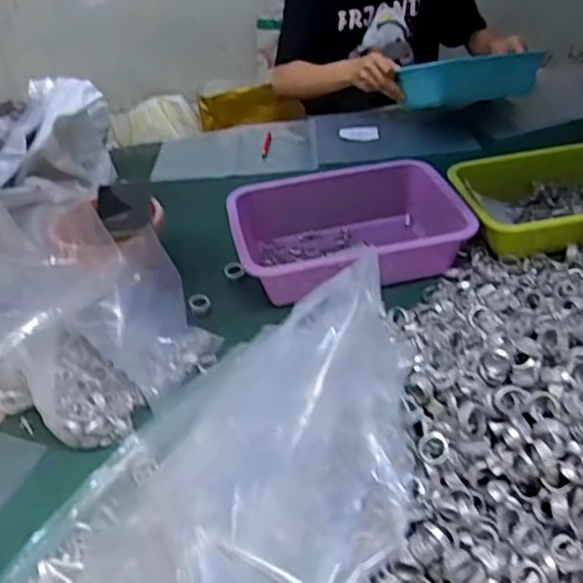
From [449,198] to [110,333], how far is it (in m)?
0.487

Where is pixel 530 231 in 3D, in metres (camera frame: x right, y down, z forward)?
(0.310, -0.078, 0.817)

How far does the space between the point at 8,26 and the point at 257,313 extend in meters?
1.637

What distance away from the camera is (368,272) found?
0.462 m

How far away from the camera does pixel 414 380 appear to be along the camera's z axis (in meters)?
0.547

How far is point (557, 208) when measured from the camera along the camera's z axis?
0.911 metres

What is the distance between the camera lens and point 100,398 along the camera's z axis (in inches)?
26.29

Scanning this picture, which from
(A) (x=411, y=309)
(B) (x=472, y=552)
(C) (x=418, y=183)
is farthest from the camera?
(C) (x=418, y=183)

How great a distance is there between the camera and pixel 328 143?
49.46 inches

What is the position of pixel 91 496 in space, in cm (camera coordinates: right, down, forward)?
(-18.5, 19.0, 59.2)

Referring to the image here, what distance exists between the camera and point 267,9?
1809 millimetres

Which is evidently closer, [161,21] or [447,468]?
[447,468]

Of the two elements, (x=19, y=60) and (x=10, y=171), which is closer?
(x=10, y=171)

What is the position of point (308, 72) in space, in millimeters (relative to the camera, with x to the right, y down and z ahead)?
(35, -443, 1280)

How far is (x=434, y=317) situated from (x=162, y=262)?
12.79 inches

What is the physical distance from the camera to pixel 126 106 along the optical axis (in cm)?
224.4

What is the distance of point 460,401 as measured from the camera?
20.80 inches

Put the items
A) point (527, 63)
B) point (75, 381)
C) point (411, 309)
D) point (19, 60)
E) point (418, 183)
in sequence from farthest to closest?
point (19, 60)
point (527, 63)
point (418, 183)
point (411, 309)
point (75, 381)

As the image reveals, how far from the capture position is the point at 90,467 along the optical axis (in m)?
0.638

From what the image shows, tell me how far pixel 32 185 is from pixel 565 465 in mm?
730

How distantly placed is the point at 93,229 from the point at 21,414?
0.224 metres

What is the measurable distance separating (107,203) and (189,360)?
17.53 inches

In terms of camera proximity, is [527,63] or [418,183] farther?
[527,63]
